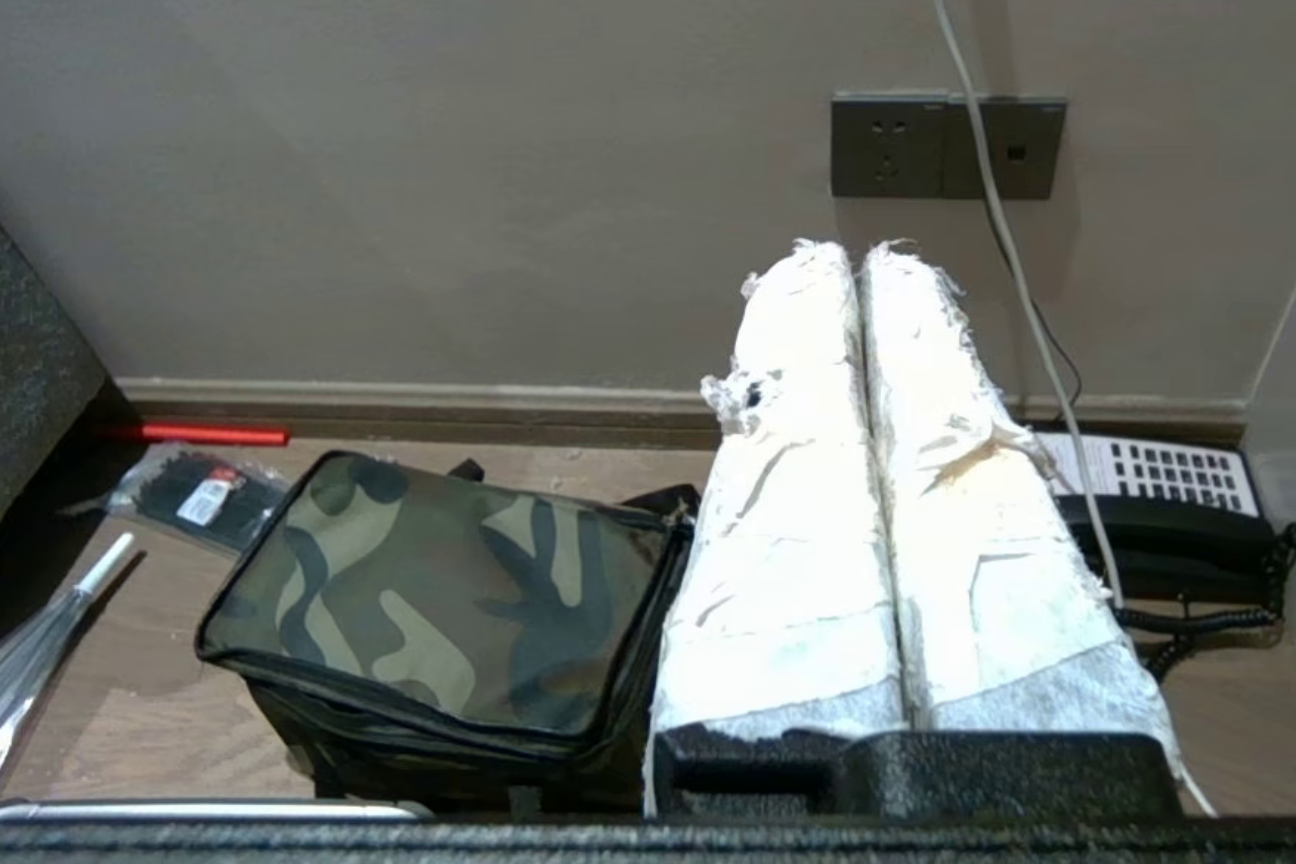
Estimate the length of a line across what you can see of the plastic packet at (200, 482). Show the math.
True size ~ 9.2 cm
Opposite edges: (183, 533), (211, 452)
Apparent size = sqrt((211 - 183)**2 + (533 - 452)**2) = 86 px
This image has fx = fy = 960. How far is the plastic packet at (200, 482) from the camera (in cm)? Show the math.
Distance = focal length * true size / apparent size = 960 * 9.2 / 86 = 102.7 cm
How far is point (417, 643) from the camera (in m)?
0.654
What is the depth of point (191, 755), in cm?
78.5
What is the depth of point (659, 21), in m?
0.687
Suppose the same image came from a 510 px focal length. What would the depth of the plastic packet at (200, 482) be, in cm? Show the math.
Distance = focal length * true size / apparent size = 510 * 9.2 / 86 = 54.6 cm
